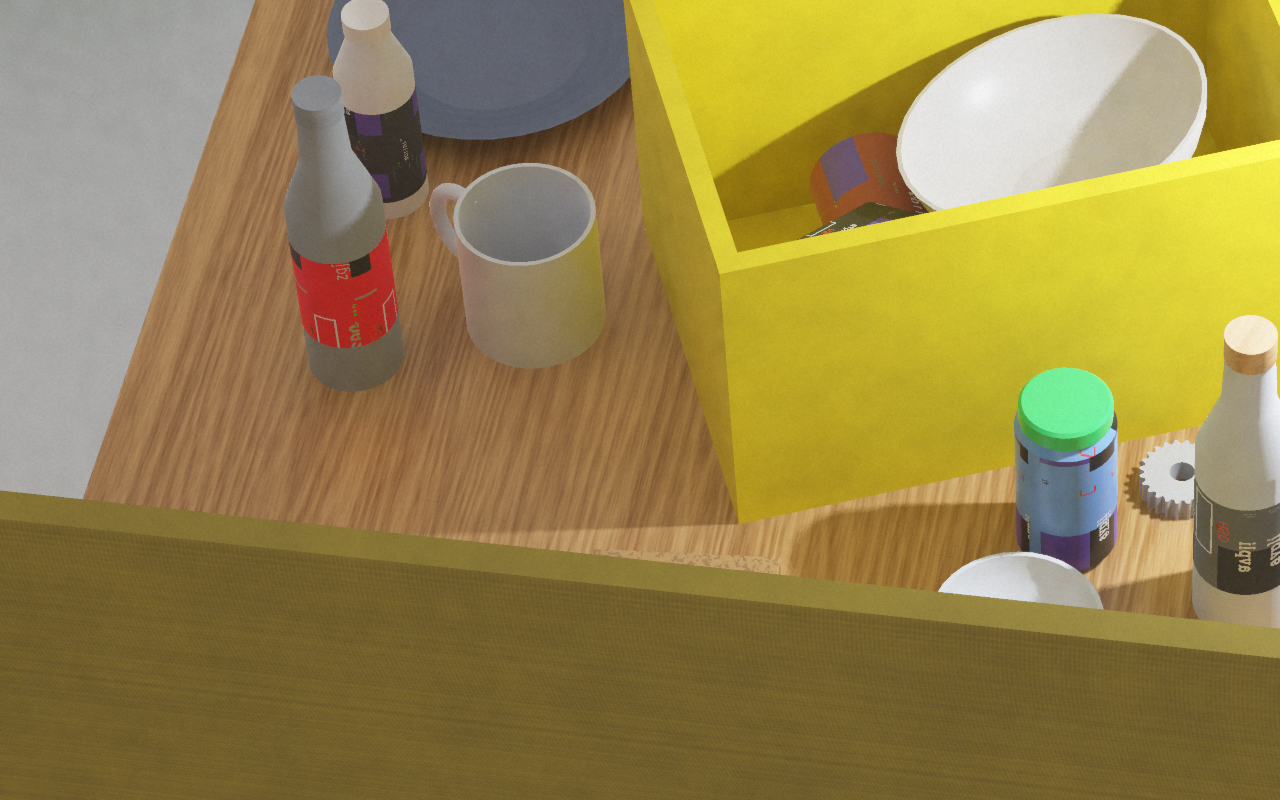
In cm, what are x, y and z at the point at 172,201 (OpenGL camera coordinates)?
(-40.3, 17.1, -464.9)

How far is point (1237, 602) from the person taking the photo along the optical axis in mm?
3145

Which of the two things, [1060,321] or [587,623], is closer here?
[587,623]

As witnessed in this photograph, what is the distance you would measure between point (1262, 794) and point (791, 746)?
257mm

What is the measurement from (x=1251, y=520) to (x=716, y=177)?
474mm

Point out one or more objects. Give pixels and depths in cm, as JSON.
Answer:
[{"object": "gear", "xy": [1165, 480], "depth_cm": 323.5}, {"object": "mug", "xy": [526, 262], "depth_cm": 328.2}]

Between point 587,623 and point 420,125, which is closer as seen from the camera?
point 587,623

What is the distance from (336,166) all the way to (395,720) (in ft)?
1.290

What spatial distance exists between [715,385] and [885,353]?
0.373 ft

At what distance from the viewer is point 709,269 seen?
3133 mm

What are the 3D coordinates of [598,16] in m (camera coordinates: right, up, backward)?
(-0.027, 0.252, -3.545)

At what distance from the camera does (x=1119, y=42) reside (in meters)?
3.313

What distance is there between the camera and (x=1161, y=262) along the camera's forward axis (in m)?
3.167

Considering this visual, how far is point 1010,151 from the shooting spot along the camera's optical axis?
3325 millimetres

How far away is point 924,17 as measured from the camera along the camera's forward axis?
10.917 feet

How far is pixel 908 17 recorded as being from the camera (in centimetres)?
332.4

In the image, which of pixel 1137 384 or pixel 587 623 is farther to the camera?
pixel 1137 384

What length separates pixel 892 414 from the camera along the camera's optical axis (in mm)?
3212
